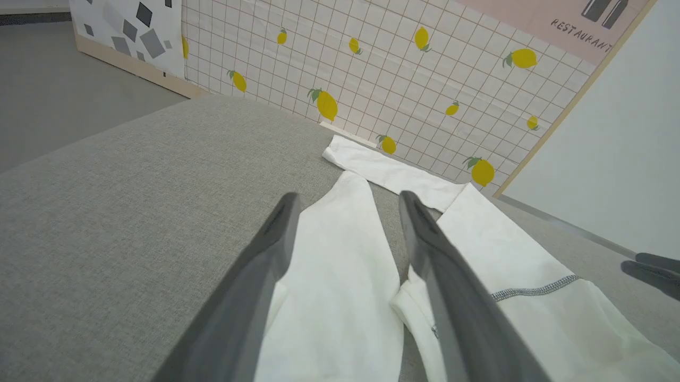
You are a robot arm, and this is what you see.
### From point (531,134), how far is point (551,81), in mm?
It's about 159 millimeters.

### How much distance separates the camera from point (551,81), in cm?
Approximately 71.0 centimeters.

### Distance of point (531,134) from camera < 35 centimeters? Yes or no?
No

